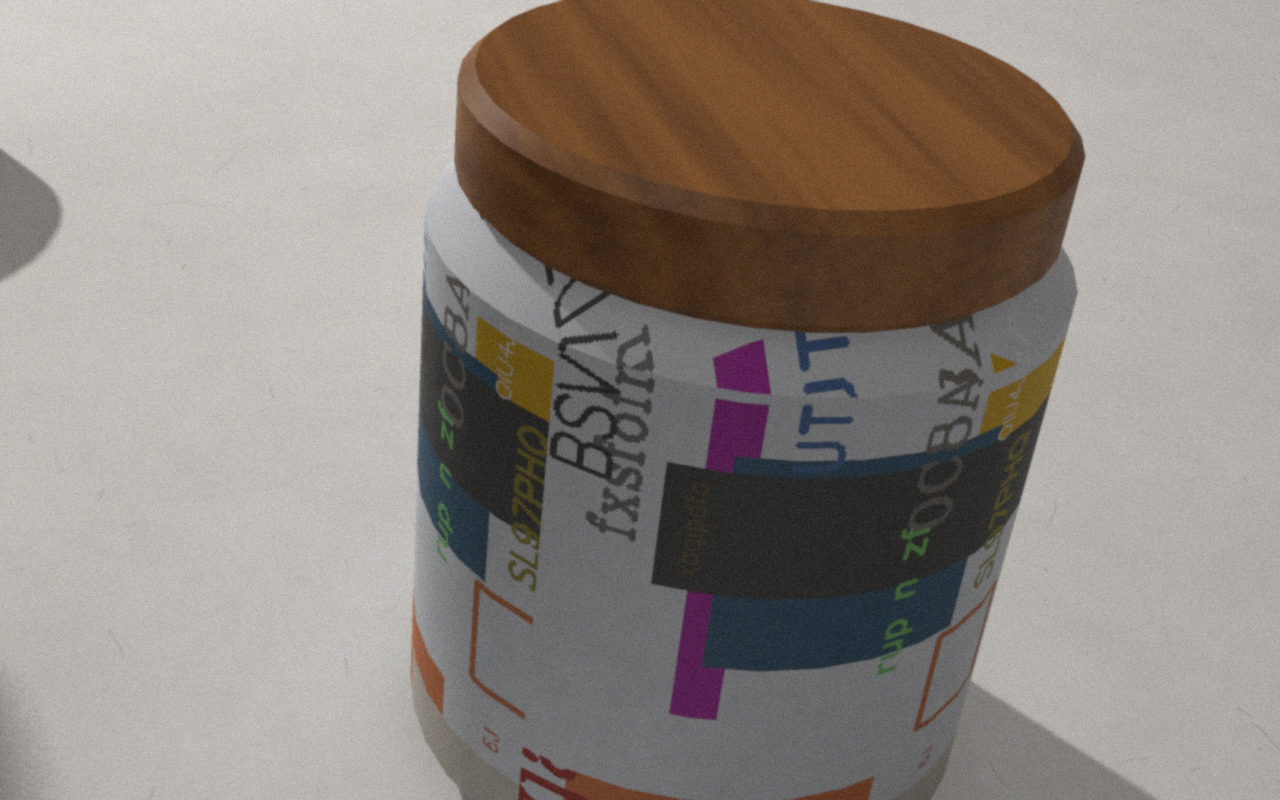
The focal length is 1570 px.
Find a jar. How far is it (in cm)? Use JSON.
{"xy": [726, 397], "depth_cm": 17.2}
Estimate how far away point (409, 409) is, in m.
0.318
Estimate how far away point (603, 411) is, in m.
0.177
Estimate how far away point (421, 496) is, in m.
0.216
